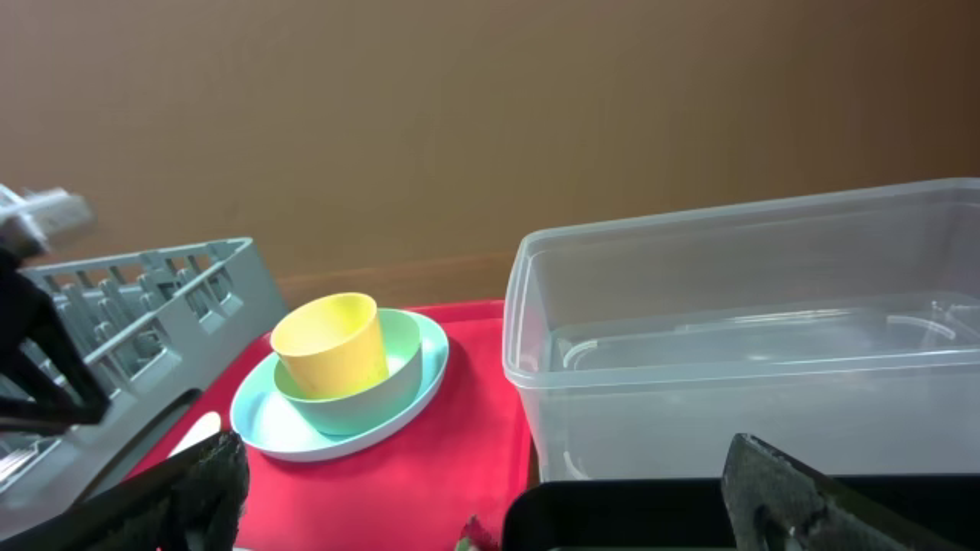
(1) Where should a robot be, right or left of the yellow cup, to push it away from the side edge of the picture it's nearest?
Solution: left
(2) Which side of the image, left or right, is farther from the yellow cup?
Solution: right
